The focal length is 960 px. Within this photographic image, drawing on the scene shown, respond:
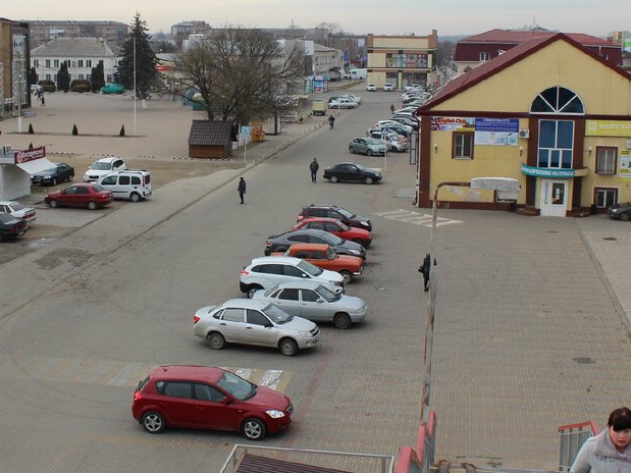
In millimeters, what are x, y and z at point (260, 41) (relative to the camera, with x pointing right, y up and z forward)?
(-4460, 15823, 77035)

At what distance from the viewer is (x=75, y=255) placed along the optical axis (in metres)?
34.0

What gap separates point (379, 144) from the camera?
64901 millimetres

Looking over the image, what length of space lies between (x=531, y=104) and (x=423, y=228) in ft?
28.5

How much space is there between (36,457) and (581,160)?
3241 centimetres

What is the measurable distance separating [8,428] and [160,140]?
2145 inches

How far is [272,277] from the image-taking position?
1114 inches

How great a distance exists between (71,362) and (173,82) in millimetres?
52219

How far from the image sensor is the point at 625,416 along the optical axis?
7065mm

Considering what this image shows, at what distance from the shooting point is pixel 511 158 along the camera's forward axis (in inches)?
1773

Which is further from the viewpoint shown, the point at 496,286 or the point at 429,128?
the point at 429,128

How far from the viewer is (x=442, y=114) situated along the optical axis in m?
45.6

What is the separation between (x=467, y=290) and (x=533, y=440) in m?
11.8

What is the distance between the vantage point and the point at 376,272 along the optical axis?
32649 millimetres

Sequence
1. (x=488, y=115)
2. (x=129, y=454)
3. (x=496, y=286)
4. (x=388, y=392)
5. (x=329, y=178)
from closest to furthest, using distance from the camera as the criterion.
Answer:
(x=129, y=454), (x=388, y=392), (x=496, y=286), (x=488, y=115), (x=329, y=178)

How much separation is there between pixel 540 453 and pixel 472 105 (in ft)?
94.4

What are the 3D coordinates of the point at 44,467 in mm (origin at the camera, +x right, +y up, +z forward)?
(-4859, -4131, 17206)

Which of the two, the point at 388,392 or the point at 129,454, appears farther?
the point at 388,392

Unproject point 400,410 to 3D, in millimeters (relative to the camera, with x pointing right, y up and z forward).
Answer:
(1753, -3611, 20286)

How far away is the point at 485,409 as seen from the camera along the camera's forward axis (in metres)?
20.6

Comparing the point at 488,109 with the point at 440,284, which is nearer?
the point at 440,284

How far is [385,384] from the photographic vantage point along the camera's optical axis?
71.6 feet

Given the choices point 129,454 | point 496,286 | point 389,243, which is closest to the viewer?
point 129,454
